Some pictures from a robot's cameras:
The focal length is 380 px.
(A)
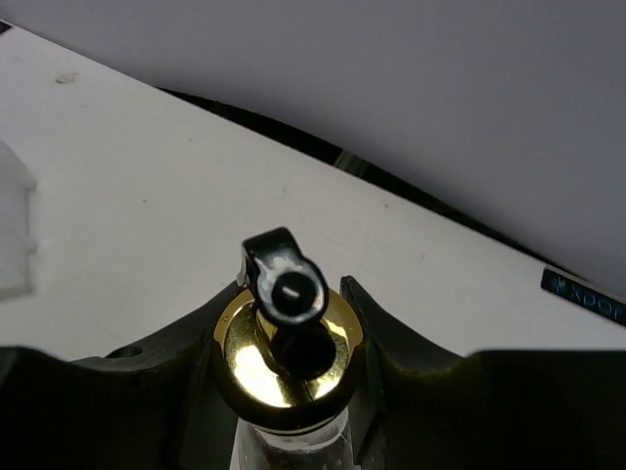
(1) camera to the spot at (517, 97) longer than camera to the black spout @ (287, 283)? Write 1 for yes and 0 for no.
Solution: 1
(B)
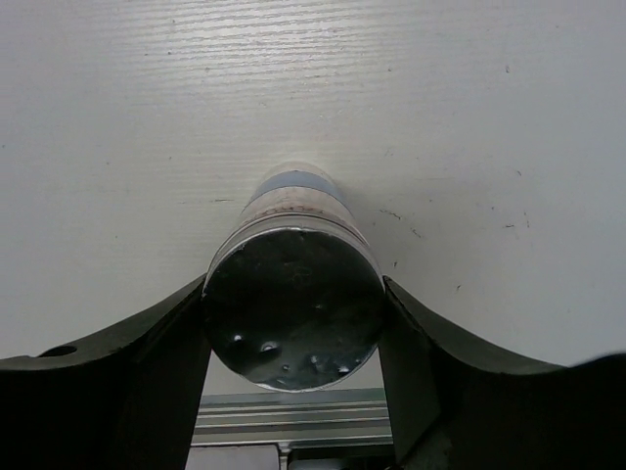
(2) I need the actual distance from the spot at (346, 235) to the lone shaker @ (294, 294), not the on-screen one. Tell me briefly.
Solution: Roughly 0.024 m in a straight line.
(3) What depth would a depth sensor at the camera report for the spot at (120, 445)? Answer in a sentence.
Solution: It's 0.073 m away.
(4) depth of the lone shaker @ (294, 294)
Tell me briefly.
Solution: Estimated at 0.116 m.
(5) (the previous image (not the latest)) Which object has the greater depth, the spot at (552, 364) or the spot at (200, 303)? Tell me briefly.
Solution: Looks like the spot at (200, 303).
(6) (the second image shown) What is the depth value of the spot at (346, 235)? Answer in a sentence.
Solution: I'd estimate 0.118 m.
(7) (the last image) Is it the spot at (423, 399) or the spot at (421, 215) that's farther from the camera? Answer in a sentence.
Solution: That's the spot at (421, 215).
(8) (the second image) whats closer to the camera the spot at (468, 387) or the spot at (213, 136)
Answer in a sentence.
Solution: The spot at (468, 387) is closest.
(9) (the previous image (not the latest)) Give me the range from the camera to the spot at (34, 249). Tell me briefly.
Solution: 0.433 m.
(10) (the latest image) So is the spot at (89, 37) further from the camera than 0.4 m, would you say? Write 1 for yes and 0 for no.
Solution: 0
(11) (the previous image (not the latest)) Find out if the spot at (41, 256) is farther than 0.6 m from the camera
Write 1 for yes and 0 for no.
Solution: 0
